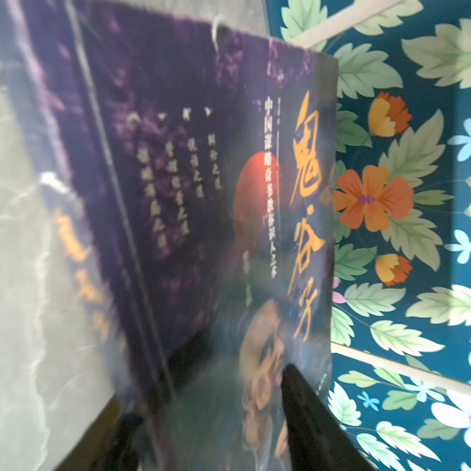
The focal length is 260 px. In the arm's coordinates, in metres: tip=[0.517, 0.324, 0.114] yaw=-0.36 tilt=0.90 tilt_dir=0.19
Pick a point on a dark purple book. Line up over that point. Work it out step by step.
Dark purple book: at (226, 204)
Going straight down, the gripper lands at: (95, 315)
Gap right in the picture ≈ 0.001 m
Gap up in the picture ≈ 0.057 m
Picture right, in the arm's axes = (cos(yaw), sin(yaw)) = (cos(-0.36), sin(-0.36)) = (0.936, -0.352)
Picture up, in the arm's axes = (-sin(yaw), cos(yaw)) = (0.352, 0.936)
Move = gap right × picture right + gap up × picture up = 0.001 × (0.936, -0.352) + 0.057 × (0.352, 0.936) = (0.021, 0.053) m
Target = tip + move = (0.517, 0.324) + (0.021, 0.053) = (0.538, 0.377) m
Length of the move = √(0.021² + 0.053²) = 0.057 m
Lined up already (within 0.02 m)? 0.057 ≥ 0.02, so no
